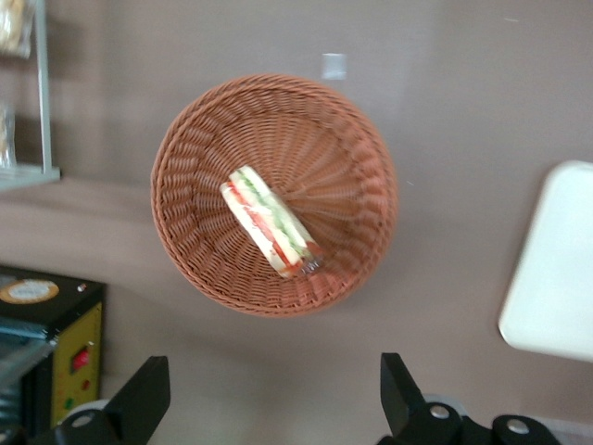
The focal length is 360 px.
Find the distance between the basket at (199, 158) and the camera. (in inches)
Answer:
It's about 18.1in away.
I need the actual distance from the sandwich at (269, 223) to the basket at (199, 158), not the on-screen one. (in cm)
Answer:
About 14.2cm.
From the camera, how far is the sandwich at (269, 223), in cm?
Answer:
It's about 39.5cm away.
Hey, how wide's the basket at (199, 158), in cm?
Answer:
Around 29.4cm across.
